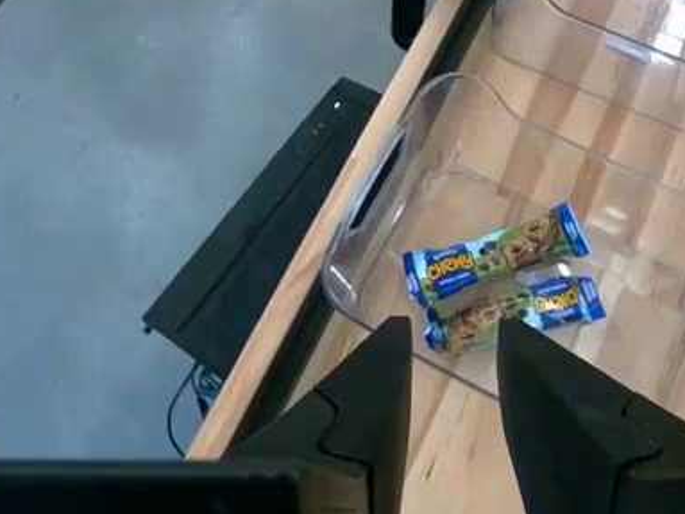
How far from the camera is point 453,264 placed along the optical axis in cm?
40.5

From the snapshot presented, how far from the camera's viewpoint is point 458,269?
1.325ft

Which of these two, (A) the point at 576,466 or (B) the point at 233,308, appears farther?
(B) the point at 233,308

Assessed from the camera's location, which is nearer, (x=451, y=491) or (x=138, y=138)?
(x=451, y=491)

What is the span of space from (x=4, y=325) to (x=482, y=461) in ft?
4.268

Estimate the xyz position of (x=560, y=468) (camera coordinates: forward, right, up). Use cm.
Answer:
(7.3, 2.8, -2.7)

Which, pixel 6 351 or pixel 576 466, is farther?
pixel 6 351

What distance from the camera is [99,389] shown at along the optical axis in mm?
1310

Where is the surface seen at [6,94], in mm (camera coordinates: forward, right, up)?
(1564, -847, 414)

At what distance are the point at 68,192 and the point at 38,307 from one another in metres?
0.279

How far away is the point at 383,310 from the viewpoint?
42.2 centimetres

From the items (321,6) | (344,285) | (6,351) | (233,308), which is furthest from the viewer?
(321,6)

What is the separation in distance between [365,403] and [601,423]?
0.092 ft

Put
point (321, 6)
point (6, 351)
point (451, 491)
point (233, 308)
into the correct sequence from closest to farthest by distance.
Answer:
point (451, 491)
point (233, 308)
point (6, 351)
point (321, 6)

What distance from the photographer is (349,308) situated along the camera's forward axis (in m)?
0.424

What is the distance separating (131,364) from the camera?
4.324 ft

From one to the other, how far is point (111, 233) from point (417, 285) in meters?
1.168

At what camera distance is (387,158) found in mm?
444

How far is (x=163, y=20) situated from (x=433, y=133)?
1352 millimetres

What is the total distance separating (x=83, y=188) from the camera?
145.9cm

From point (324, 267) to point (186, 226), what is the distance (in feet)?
3.415

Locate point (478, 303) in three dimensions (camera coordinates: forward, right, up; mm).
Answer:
(407, 98, -33)

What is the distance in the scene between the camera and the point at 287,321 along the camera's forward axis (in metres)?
0.414
